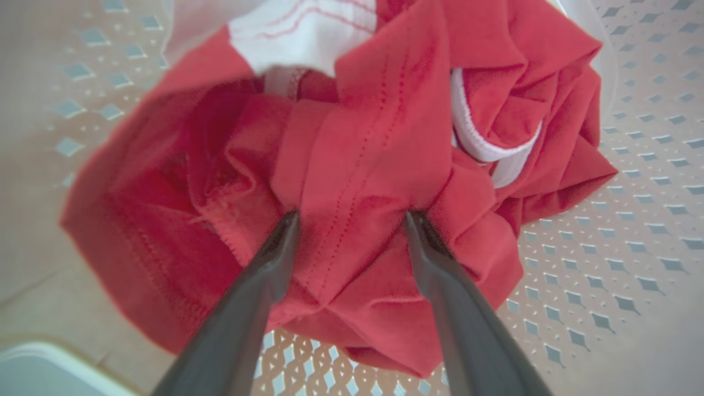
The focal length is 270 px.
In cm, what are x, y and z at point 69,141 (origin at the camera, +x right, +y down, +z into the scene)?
(-10.3, -2.5, 8.9)

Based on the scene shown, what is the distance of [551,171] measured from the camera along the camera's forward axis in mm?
130

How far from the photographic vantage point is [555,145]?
0.124m

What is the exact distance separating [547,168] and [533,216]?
3.5cm

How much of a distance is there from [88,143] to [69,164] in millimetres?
11

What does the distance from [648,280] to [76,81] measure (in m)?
0.234

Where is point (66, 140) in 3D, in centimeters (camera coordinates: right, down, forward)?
(-10.3, -2.5, 8.9)

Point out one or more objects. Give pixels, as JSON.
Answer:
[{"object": "red clothing", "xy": [357, 143]}]

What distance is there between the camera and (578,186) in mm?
141

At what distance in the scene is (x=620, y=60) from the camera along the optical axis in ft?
0.462

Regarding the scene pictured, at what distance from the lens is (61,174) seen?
0.088m

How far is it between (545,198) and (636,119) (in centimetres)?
6.2

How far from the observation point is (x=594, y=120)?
0.133m

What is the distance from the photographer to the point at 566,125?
12.1 centimetres

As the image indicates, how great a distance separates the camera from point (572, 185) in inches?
5.57
